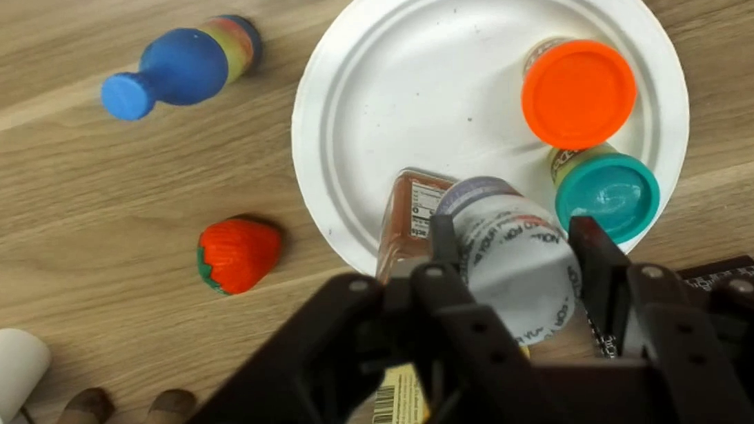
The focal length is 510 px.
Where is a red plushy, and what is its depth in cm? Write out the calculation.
Position in the image: (239, 255)
Opposite edges: (236, 218), (245, 292)
Span in the image = sqrt((245 - 236)^2 + (292 - 218)^2) = 75 px
True span: about 4.5 cm
Depth = focal length * true span / span in the image = 510 * 4.5 / 75 = 30.6 cm
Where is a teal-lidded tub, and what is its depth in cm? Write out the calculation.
Position in the image: (607, 196)
Opposite edges: (555, 199), (660, 189)
Span in the image = sqrt((660 - 555)^2 + (199 - 189)^2) = 105 px
True span: about 5.2 cm
Depth = focal length * true span / span in the image = 510 * 5.2 / 105 = 25.3 cm
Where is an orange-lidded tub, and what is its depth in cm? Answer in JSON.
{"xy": [578, 94], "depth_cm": 23.3}
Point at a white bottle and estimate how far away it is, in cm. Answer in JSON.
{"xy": [523, 272], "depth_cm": 15.2}
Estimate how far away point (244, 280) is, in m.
0.30
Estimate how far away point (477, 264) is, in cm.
15.2
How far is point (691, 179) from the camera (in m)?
0.31
